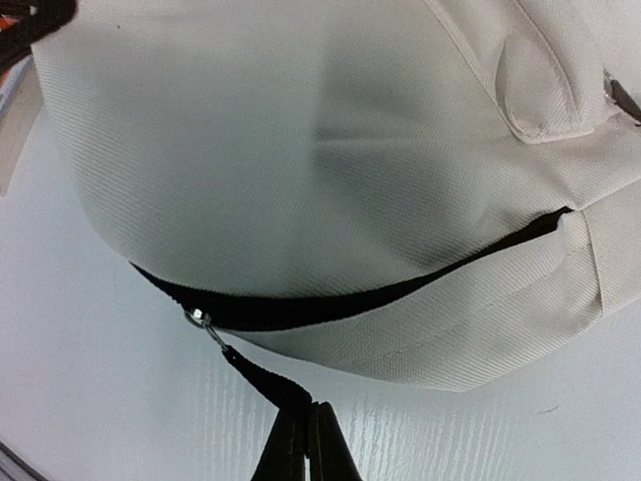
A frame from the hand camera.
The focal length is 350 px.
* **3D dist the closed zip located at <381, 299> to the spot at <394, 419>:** 5.8 cm
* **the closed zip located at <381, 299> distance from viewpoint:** 12.0 cm
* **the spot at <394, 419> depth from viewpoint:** 13.2 cm
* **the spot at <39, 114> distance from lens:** 18.5 cm
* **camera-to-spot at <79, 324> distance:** 16.6 cm
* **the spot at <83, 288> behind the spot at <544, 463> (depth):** 5.1 cm
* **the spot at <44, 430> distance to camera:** 17.3 cm
